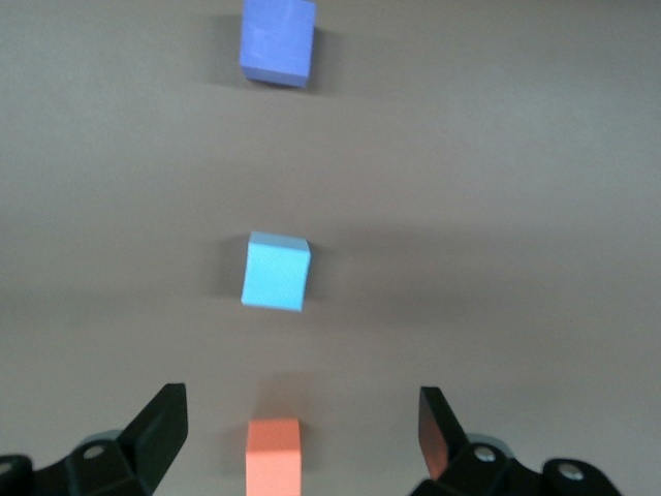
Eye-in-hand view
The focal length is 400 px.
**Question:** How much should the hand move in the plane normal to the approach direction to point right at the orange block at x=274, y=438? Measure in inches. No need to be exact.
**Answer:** left: 2 inches, down: 8 inches

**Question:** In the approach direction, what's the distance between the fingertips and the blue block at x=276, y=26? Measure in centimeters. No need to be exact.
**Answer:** 21 centimeters

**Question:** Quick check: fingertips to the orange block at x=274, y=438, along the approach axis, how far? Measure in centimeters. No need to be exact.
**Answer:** 28 centimeters

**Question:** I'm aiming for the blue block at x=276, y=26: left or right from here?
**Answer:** left

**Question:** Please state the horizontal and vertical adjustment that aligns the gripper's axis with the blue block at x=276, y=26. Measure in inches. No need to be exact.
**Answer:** left: 1 inch, up: 9 inches

